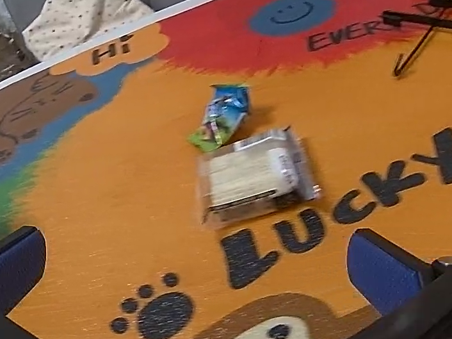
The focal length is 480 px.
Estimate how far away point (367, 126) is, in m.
0.34
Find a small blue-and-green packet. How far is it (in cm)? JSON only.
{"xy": [222, 116], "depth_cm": 37.0}
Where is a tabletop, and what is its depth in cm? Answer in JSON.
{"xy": [115, 238], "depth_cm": 34.0}
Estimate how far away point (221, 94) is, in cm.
38.4
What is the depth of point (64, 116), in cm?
50.5
